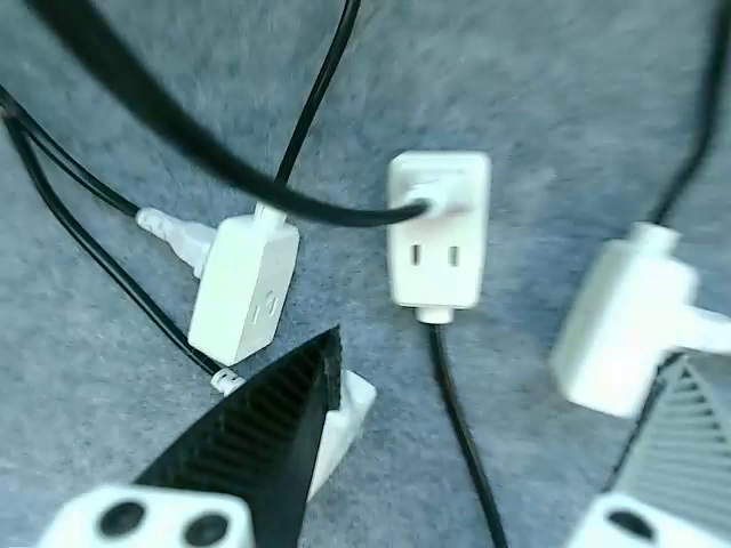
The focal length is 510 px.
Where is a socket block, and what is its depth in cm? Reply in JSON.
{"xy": [436, 268], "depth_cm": 16.0}
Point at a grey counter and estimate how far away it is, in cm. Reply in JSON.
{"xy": [548, 103], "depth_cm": 15.9}
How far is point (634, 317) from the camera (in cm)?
14.6
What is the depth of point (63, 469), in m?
0.240
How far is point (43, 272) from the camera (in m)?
0.214
